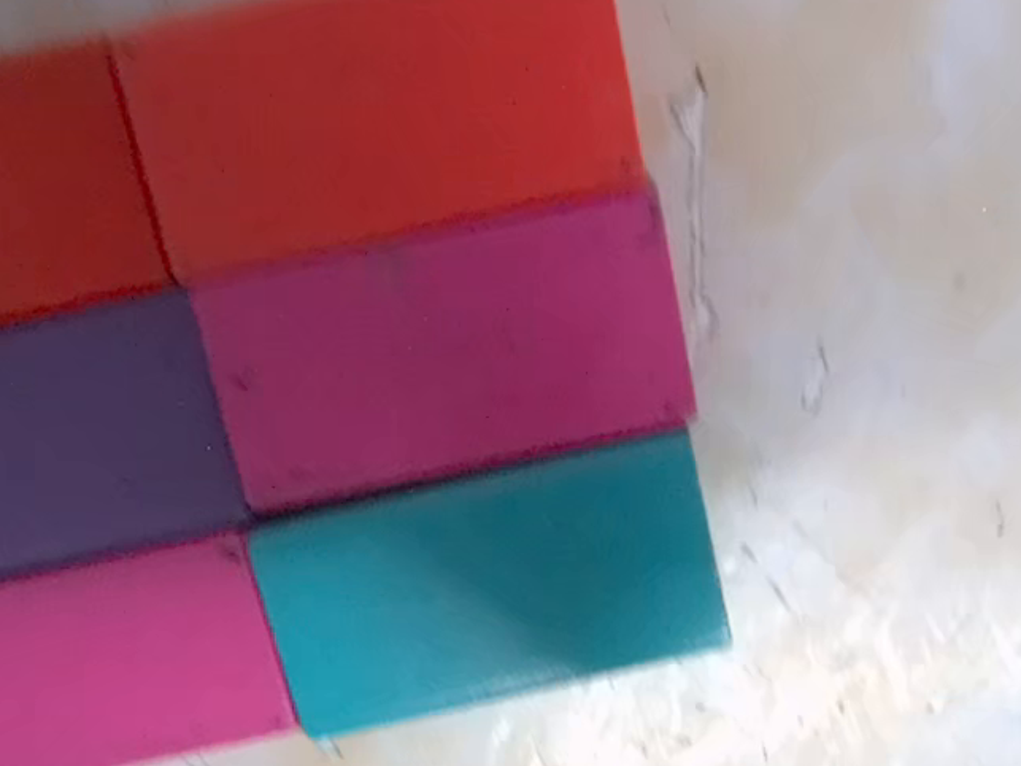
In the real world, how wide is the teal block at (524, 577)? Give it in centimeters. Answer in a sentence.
The teal block at (524, 577) is roughly 2.9 cm across.
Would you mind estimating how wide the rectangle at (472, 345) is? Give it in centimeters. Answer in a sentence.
The rectangle at (472, 345) is approximately 2.9 cm in width.
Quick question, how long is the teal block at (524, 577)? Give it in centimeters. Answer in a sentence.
The real-world length of the teal block at (524, 577) comes to approximately 6.0 cm.
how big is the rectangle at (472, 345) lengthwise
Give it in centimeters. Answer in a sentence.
The true length of the rectangle at (472, 345), not its pixel size, is 6.0 cm.
